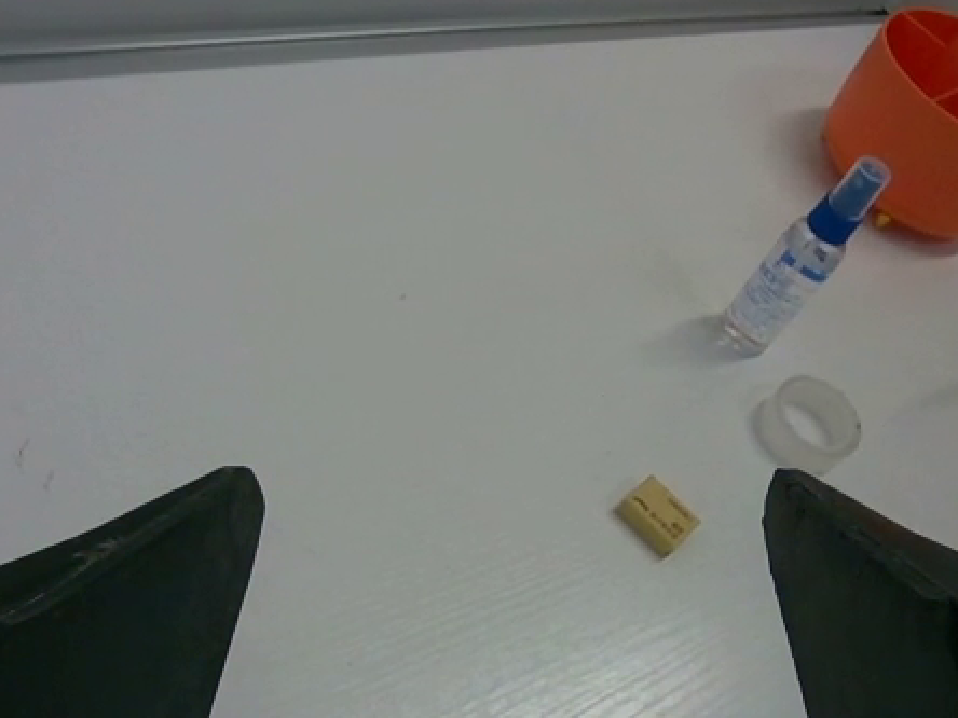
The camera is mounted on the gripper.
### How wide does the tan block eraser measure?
3.2 cm

